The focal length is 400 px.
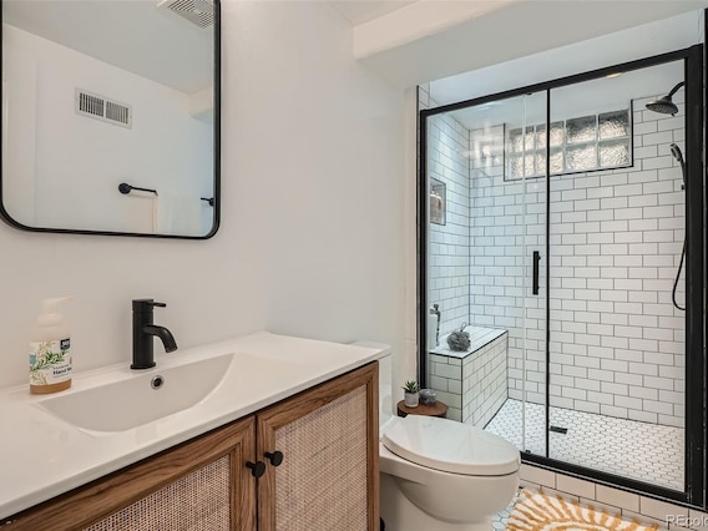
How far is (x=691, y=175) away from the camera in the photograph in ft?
5.87

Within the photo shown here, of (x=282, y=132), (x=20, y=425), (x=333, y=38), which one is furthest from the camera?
(x=333, y=38)

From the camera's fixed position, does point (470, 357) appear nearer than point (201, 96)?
No

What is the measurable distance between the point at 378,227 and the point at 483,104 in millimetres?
1067

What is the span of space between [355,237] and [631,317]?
6.61ft

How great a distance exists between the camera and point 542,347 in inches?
102

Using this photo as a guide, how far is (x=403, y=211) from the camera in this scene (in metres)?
2.44

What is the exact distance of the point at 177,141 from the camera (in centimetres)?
117

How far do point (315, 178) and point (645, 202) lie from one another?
7.32 feet

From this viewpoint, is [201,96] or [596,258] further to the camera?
[596,258]

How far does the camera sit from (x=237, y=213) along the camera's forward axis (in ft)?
4.40

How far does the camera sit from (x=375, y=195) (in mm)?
2133

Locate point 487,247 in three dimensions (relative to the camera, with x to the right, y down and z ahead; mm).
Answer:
(946, -128, 2832)

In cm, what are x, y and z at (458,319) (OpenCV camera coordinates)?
(74, 39, 285)

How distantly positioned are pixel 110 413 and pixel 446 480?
110 cm

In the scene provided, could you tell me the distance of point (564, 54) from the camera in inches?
87.3

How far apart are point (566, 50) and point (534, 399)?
2.07 meters

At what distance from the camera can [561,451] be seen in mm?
2277

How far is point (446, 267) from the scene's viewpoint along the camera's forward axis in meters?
2.74

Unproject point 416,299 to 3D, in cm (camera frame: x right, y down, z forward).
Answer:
(39, 21, 246)

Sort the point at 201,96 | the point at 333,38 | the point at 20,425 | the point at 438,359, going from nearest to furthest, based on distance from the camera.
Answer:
the point at 20,425 < the point at 201,96 < the point at 333,38 < the point at 438,359

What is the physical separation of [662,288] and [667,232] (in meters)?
0.35

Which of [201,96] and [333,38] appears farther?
[333,38]
